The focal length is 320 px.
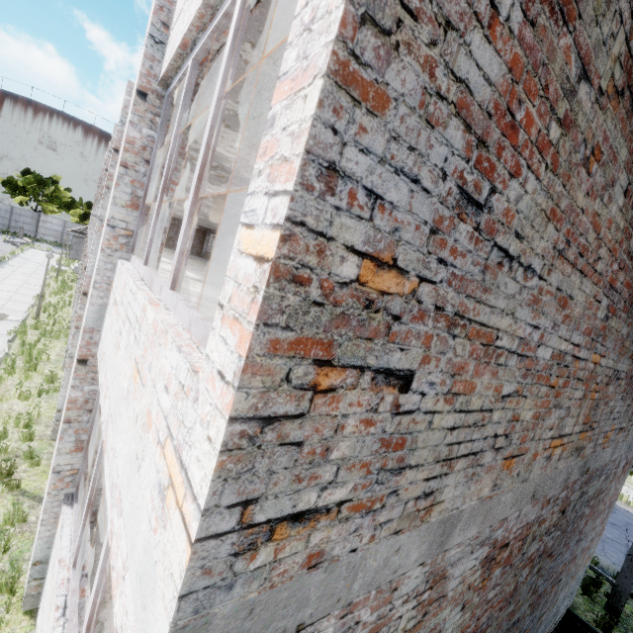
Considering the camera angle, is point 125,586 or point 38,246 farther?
point 38,246

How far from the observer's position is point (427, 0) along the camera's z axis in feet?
2.97

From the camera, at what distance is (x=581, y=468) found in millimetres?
4008

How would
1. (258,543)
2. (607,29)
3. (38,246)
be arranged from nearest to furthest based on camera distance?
1. (258,543)
2. (607,29)
3. (38,246)

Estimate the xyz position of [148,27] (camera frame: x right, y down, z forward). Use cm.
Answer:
(-206, -355, 389)

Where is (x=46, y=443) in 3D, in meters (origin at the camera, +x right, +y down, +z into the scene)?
(-6.81, 3.21, 7.99)

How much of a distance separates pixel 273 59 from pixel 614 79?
115 inches

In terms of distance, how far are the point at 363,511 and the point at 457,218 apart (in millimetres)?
1311

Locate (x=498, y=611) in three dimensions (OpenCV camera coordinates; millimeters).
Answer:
(1998, 3232, 3465)

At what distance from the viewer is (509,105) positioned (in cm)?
125

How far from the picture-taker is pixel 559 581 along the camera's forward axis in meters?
5.55

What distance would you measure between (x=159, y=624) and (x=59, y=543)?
4.28 metres

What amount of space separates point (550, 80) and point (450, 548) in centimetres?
269

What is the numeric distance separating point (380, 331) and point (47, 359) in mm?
15229

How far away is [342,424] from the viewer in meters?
1.17

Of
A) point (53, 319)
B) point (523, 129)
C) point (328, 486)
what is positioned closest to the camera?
point (328, 486)

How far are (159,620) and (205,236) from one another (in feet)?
123

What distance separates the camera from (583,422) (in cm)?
341

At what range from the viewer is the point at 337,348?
1059mm

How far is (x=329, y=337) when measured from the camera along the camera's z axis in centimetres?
103

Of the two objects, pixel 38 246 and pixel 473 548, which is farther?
pixel 38 246

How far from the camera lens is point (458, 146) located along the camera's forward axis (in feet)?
3.74

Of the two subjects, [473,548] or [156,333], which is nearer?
[156,333]
